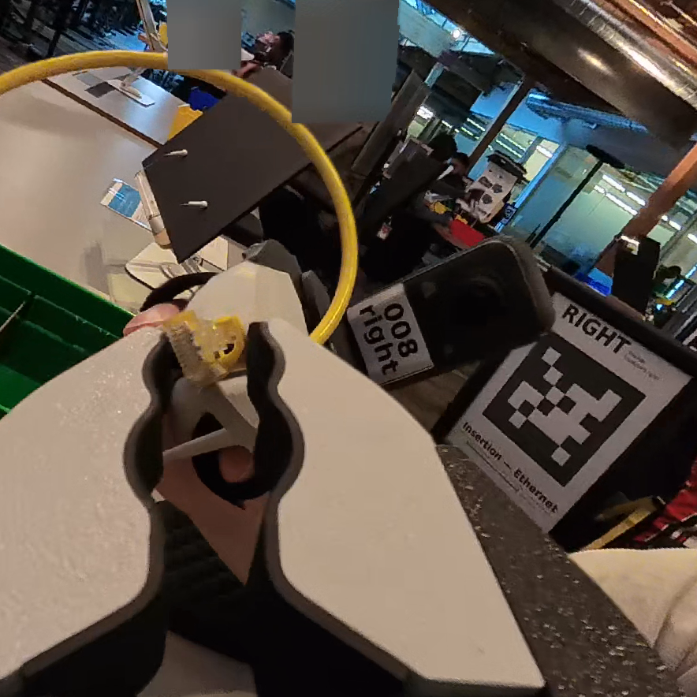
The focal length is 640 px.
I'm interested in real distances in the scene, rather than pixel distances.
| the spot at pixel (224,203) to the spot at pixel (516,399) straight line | 48.9 centimeters. |
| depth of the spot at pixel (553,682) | 6.8 centimeters. |
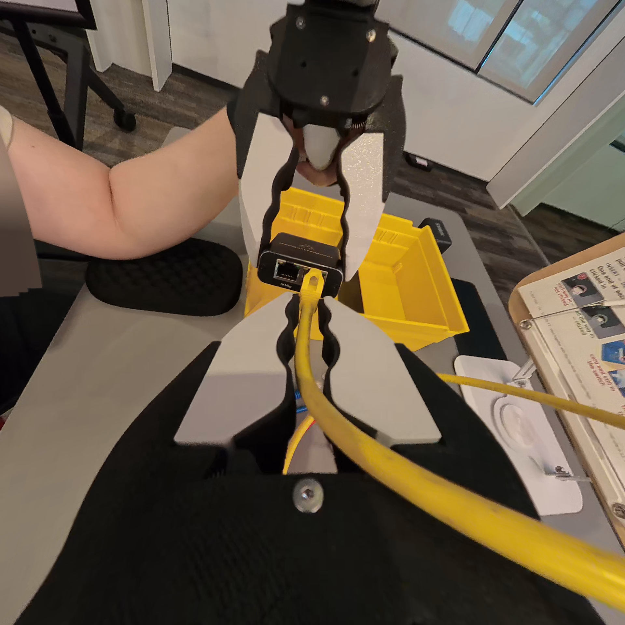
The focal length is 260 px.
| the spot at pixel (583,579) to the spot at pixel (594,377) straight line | 36.6 centimeters. |
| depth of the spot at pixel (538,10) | 198.6 centimeters. |
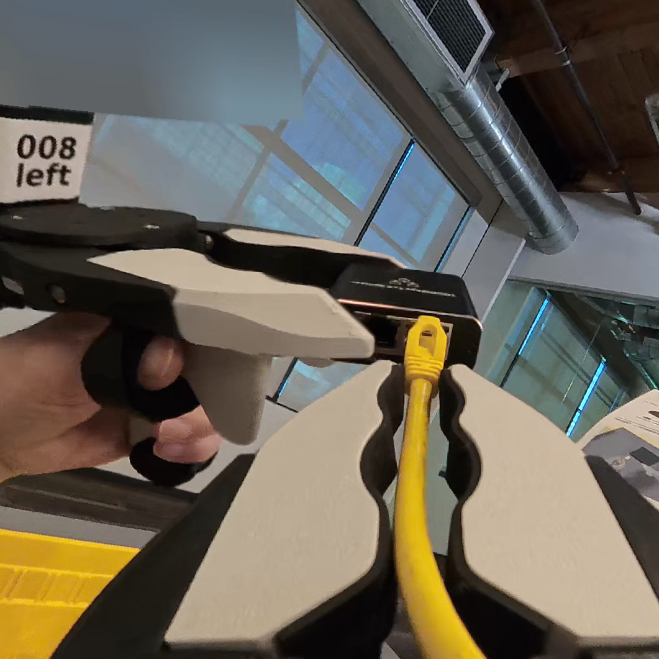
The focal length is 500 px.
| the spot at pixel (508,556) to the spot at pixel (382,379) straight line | 5.7 centimeters. |
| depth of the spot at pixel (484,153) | 301.7 centimeters. |
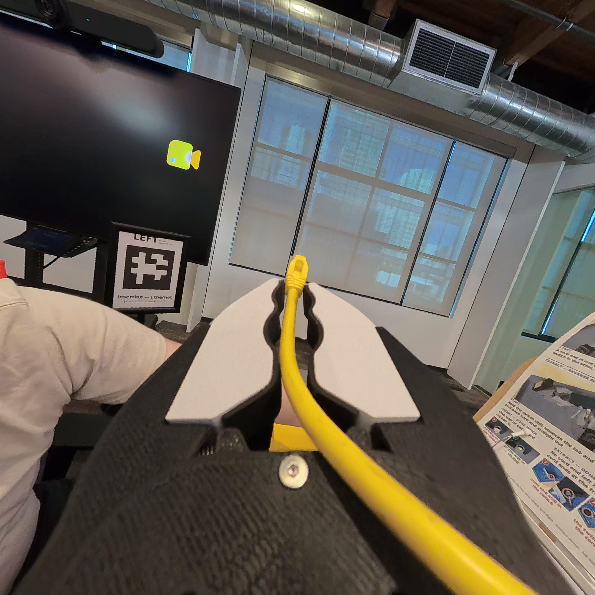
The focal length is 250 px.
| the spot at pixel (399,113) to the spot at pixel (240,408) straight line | 353.7 centimeters. |
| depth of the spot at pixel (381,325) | 325.2 centimeters. |
